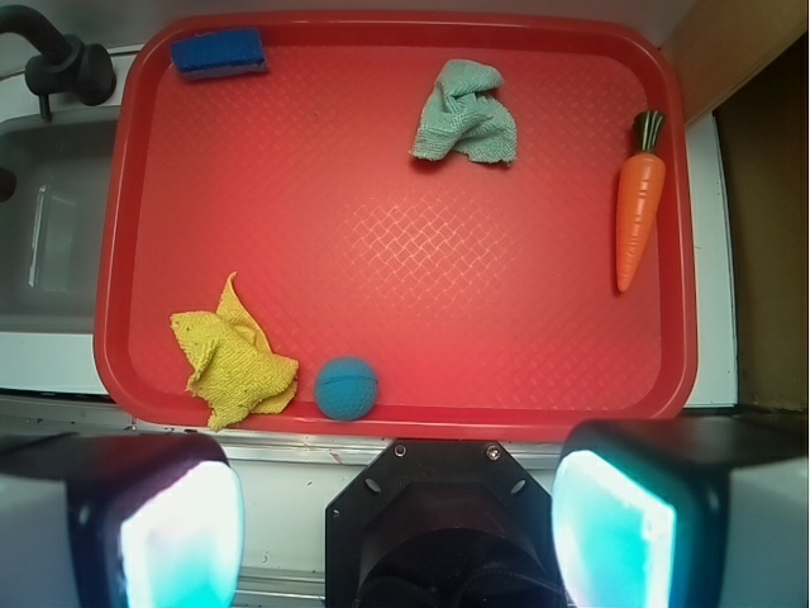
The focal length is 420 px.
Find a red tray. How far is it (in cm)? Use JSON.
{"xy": [394, 271], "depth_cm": 29.2}
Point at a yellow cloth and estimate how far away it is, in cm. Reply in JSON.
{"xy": [230, 361], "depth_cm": 24.1}
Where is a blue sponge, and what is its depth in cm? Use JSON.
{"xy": [218, 53], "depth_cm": 29.9}
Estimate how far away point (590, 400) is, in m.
0.279
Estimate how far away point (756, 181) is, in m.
0.266
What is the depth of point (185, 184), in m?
0.304
